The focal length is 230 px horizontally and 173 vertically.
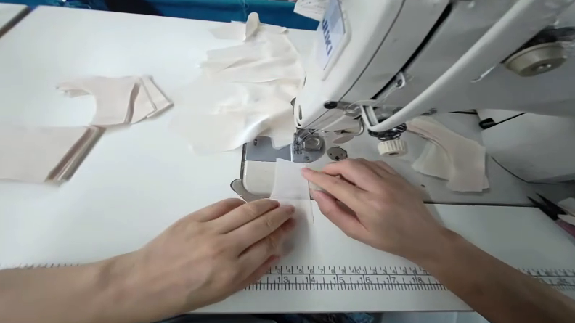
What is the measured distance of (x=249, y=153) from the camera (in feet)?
0.90

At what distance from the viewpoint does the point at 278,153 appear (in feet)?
0.92

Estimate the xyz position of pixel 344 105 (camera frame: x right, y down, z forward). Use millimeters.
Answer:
(35, -46, 144)

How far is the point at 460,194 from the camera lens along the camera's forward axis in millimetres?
304

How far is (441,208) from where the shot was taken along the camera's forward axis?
11.44 inches

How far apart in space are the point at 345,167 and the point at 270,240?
0.11m

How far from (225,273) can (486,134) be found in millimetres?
404

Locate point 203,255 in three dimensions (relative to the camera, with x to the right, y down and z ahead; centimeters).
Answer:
(-5.7, 8.3, 15.9)

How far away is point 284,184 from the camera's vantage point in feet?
0.86

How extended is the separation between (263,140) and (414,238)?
192 mm

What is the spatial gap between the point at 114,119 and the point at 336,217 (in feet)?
0.93

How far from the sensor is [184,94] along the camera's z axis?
0.955ft

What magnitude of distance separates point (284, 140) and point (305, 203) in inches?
4.02

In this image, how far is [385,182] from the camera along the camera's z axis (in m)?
0.21

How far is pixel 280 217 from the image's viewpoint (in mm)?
201

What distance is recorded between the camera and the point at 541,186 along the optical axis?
32.5 cm

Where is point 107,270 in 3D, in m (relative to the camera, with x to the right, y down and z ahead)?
(-0.123, 0.098, 0.155)
